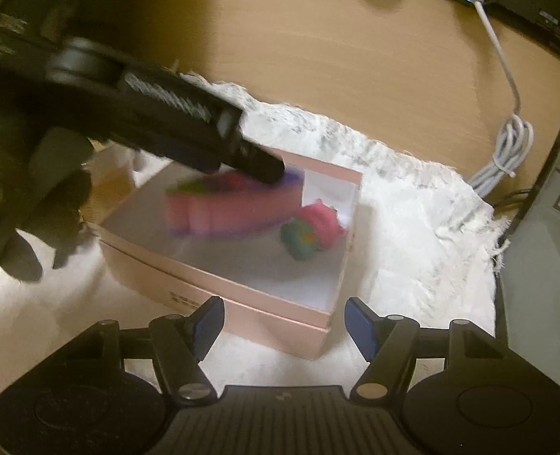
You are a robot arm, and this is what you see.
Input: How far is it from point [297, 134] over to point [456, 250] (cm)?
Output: approximately 26.8 cm
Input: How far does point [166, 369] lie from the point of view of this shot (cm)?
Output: approximately 6.3 cm
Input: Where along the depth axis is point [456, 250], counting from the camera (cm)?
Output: approximately 34.7 cm
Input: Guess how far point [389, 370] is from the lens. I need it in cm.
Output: approximately 6.3 cm
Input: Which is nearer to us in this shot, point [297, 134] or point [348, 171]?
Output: point [348, 171]
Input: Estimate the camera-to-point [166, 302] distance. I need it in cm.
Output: approximately 24.3 cm
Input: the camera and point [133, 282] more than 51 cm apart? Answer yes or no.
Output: no
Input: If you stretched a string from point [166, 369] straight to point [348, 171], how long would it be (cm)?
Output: approximately 32.1 cm
